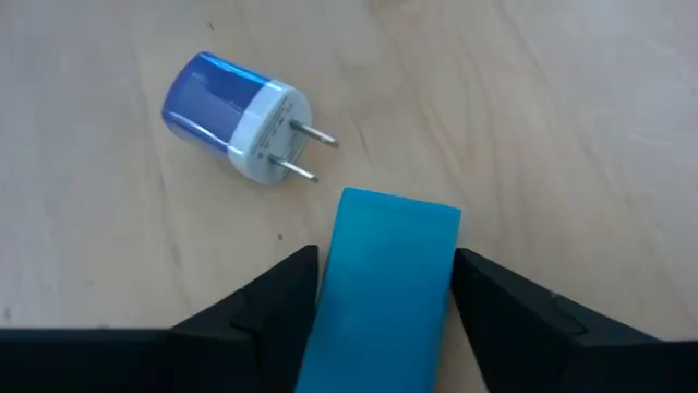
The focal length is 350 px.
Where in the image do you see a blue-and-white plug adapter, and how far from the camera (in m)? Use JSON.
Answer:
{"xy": [238, 115], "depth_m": 0.096}

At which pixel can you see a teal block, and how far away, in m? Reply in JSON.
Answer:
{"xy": [382, 289], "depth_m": 0.094}

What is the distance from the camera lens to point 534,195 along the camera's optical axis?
11.1cm

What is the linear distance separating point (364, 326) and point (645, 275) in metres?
0.084

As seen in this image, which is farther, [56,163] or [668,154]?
[56,163]

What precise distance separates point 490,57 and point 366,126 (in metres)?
0.050

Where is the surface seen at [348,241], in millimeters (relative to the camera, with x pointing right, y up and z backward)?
(-1, -11, -96)

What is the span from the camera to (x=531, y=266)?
107 mm

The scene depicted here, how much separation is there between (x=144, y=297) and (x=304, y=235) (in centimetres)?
5.9

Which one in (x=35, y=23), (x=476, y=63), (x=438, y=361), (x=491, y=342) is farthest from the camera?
(x=35, y=23)

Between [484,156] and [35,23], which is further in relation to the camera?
[35,23]

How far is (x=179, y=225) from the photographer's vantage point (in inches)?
4.83

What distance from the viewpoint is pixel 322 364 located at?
3.56 inches

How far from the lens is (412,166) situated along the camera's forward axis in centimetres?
11.8

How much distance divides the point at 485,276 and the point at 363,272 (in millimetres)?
31

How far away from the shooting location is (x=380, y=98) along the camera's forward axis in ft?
0.410

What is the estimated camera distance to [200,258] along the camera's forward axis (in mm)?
119

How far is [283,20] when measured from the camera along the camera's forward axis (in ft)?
0.452

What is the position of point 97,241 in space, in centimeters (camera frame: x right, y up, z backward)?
(-9.1, -1.5, -12.5)
